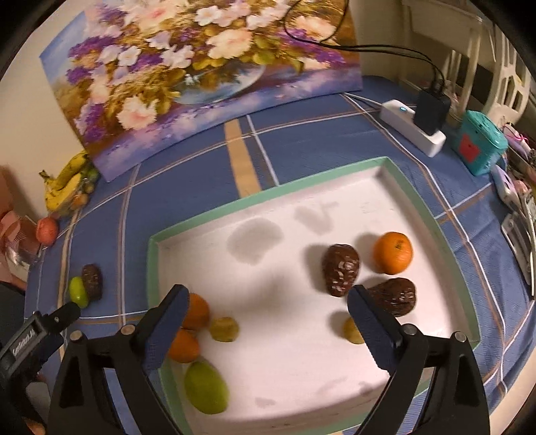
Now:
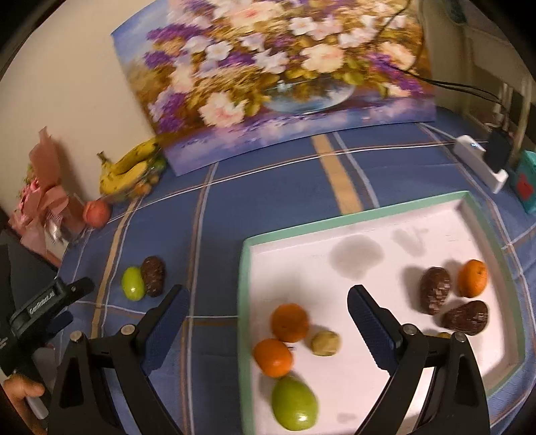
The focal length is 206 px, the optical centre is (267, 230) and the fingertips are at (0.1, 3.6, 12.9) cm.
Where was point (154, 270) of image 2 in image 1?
[91, 277]
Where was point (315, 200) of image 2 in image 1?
[218, 188]
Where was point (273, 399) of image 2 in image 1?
[186, 384]
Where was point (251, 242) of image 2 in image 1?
[155, 239]
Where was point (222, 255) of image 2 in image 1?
[141, 254]
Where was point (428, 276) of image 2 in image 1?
[328, 255]
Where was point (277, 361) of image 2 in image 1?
[185, 348]
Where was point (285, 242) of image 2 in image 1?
[186, 235]
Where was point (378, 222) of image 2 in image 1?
[276, 202]
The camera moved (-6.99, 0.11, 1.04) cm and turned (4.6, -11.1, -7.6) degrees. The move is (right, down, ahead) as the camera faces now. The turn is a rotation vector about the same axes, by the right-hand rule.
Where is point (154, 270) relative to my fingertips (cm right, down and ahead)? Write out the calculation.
Same point in image 1: (91, 277)
Lens distortion: too large to triangulate
Estimated depth ≈ 24.8 cm
Right of the camera ≈ -15.4 cm
Down from the camera ≈ 5.6 cm
Offset = (right, down, depth) - fingertips = (-15.4, 5.6, 24.8) - (0.1, 3.6, 12.9) = (-15.5, 2.0, 11.9) cm
Would closing now pinch that exact spot? no
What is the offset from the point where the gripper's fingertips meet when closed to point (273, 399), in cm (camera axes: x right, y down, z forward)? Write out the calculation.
Same point in image 1: (186, 384)
Lens distortion: too large to triangulate
Estimated depth ≈ 12.8 cm
Right of the camera ≈ 0.5 cm
Down from the camera ≈ 14.1 cm
Offset = (right, down, depth) - fingertips = (0.5, 14.1, 12.8) - (0.1, 3.6, 12.9) = (0.4, 10.5, -0.1) cm
Would closing now pinch that exact spot? no
